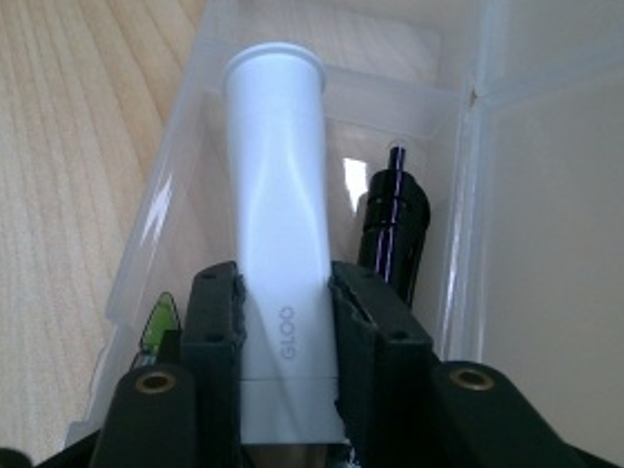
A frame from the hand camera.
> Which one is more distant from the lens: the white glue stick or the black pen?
black pen
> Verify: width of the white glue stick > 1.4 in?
no
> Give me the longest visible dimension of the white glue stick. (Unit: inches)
2.9
